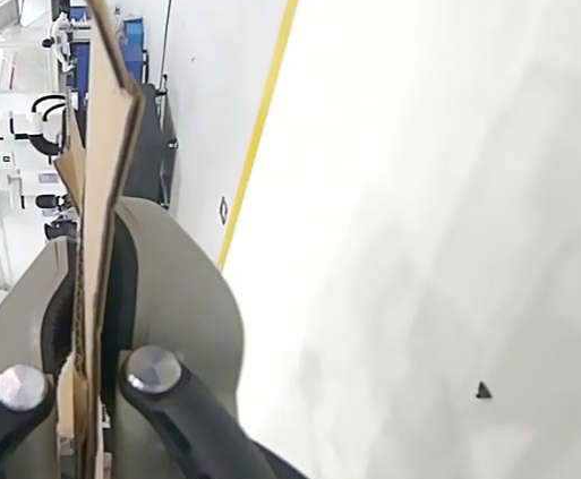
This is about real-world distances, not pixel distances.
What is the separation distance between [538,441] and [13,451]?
0.692 feet

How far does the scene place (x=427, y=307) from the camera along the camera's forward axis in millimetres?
296

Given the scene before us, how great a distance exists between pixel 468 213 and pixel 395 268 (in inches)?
2.55

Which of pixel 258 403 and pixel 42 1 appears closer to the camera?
pixel 258 403

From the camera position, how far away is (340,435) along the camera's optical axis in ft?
1.243

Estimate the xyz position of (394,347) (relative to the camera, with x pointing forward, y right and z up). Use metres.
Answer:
(0.324, 0.055, -0.059)

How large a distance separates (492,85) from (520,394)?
0.123 metres

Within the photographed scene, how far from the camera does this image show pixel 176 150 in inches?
144.59

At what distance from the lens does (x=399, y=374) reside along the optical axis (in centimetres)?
32.0

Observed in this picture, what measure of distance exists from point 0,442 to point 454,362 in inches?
9.39

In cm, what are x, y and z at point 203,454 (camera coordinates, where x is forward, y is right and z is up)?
(7.6, -1.2, -3.0)

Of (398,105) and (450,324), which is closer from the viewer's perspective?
(450,324)

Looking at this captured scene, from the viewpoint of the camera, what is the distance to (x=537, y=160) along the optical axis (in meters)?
0.230

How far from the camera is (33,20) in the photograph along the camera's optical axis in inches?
256.42

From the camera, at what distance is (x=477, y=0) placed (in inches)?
10.00

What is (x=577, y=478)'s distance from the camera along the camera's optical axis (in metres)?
0.216

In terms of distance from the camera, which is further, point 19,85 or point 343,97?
point 19,85
